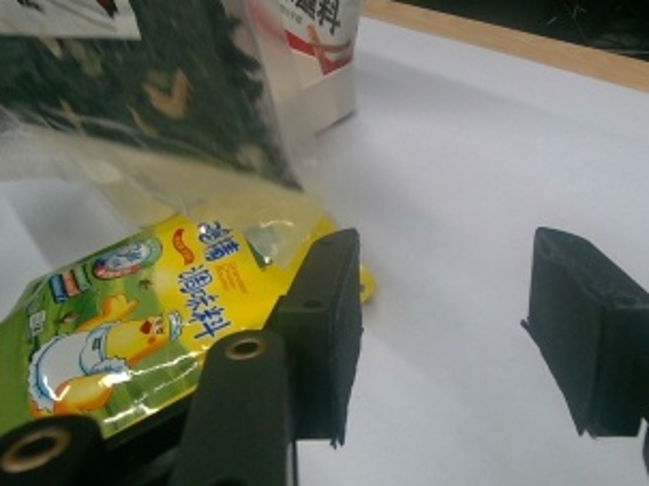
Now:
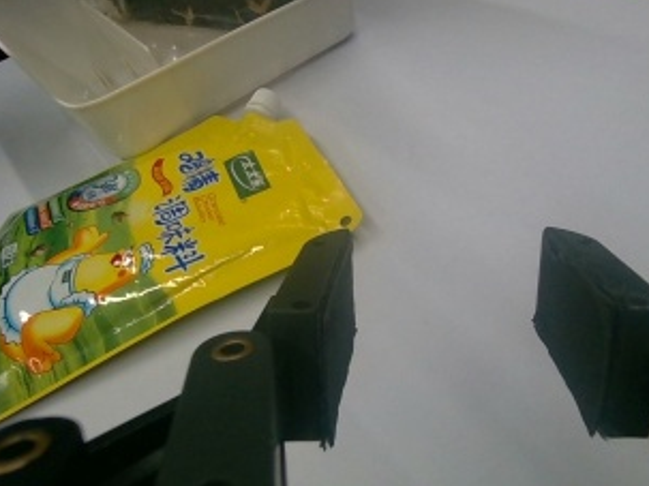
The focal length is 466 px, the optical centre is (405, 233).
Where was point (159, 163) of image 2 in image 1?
[179, 233]
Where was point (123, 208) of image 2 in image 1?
[148, 277]
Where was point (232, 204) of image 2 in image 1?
[252, 272]
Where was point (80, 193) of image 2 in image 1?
[104, 262]
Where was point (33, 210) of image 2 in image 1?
[57, 278]
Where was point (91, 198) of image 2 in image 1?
[116, 266]
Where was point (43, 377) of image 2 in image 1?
hidden
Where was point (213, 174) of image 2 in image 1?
[232, 244]
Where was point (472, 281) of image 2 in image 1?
[477, 344]
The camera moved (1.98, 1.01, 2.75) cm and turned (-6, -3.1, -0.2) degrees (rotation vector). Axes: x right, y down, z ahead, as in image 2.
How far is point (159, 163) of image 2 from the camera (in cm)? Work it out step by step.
Same point in image 1: (179, 233)
Lens distortion: small
Corrected for the turn = (179, 233) rotated by (6, 3.1, 0.2) degrees = (208, 184)
Shift in x = 208 - 159 = 49 px
Pixels from centre = 208 - 405 = -197 px
Depth = (focal length × move right - pixels from centre × move ahead) / shift = (466 × 1.98 - (-197) × 2.75) / 49 = (922.68 - (-541.75)) / 49 = 1464.43 / 49 = 29.9 cm
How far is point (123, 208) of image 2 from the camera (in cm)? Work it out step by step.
Same point in image 1: (148, 277)
Lens distortion: small
Corrected for the turn = (148, 277) rotated by (6, 3.1, 0.2) degrees = (181, 227)
Shift in x = 181 - 123 = 58 px
Pixels from centre = 181 - 405 = -224 px
Depth = (focal length × move right - pixels from centre × move ahead) / shift = (466 × 1.98 - (-224) × 2.75) / 58 = (922.68 - (-616)) / 58 = 1538.68 / 58 = 26.5 cm
